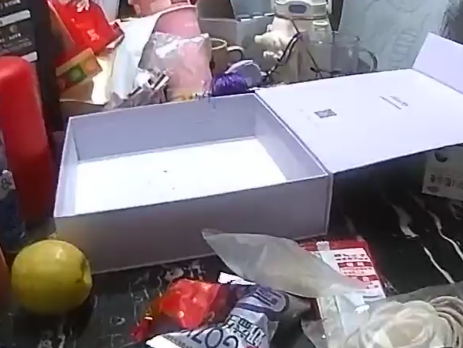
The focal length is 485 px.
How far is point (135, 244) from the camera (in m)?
0.377
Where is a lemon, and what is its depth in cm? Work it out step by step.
Position in the image: (51, 277)
Edge pixels: (47, 317), (56, 238)
Span in the image = √((56 - 47)² + (317 - 238)²) = 80 px
Actual span ≈ 5.7 cm
Distance from the camera = focal length × actual span / span in the image = 485 × 5.7 / 80 = 34.6 cm
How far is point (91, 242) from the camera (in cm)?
36.8
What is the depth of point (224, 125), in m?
0.574
